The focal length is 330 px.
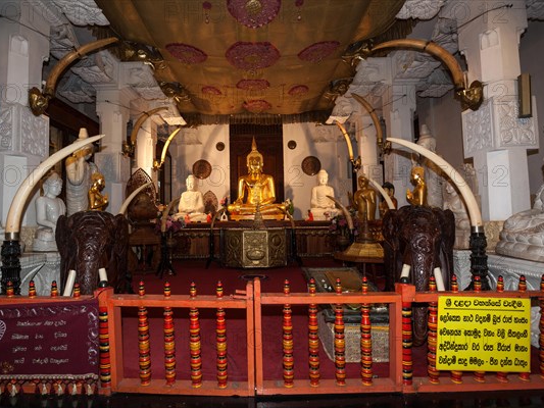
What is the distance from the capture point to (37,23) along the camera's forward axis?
4.22 m

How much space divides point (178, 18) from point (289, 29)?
1675 mm

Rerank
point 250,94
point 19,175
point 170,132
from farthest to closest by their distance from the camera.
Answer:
point 170,132 > point 250,94 > point 19,175

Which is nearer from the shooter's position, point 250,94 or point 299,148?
point 250,94

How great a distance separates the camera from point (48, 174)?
4.45m

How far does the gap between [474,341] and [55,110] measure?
28.4 ft

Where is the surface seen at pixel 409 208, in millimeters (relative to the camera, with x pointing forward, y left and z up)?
(2772, -1132, -38)

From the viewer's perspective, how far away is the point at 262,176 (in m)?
9.30

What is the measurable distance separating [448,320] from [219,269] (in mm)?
4765

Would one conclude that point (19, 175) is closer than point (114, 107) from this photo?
Yes

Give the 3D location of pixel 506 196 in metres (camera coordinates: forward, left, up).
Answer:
(3.92, -2.71, 0.09)

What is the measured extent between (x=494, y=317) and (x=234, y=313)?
7.59 feet

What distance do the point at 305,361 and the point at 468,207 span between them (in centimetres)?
162

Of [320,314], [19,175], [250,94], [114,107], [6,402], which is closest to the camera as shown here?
[6,402]

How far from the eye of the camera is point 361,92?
7715 millimetres

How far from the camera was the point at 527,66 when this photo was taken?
5.93 m

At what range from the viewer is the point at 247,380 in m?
2.07

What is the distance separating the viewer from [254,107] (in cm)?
950

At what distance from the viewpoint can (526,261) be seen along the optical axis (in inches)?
109

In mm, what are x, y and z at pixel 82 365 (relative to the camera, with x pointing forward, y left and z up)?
(1896, 1095, -932)

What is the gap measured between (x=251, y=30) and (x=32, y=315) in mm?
4799

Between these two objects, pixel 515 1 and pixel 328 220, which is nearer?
pixel 515 1

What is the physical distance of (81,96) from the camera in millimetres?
7408
